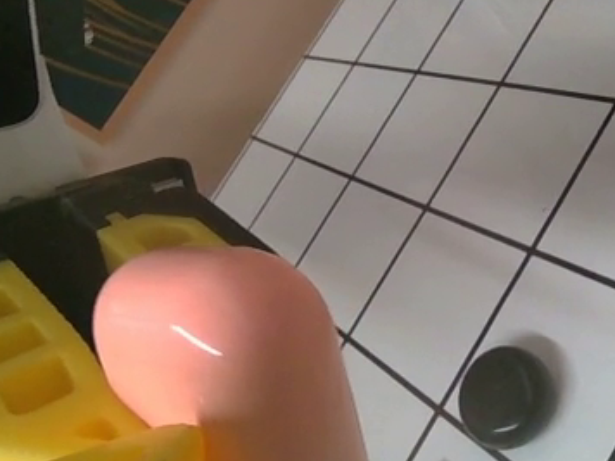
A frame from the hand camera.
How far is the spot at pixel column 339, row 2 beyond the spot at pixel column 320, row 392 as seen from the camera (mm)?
~623 millimetres
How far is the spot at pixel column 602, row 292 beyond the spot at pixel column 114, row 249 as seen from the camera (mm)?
~177 millimetres
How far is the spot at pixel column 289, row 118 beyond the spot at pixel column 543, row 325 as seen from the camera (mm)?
~333 millimetres
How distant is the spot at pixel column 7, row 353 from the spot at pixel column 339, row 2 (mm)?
~655 millimetres
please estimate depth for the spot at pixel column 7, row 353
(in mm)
~122 millimetres
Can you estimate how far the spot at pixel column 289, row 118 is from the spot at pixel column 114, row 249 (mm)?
~540 millimetres
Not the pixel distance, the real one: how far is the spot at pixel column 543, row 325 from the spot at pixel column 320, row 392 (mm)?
~273 millimetres
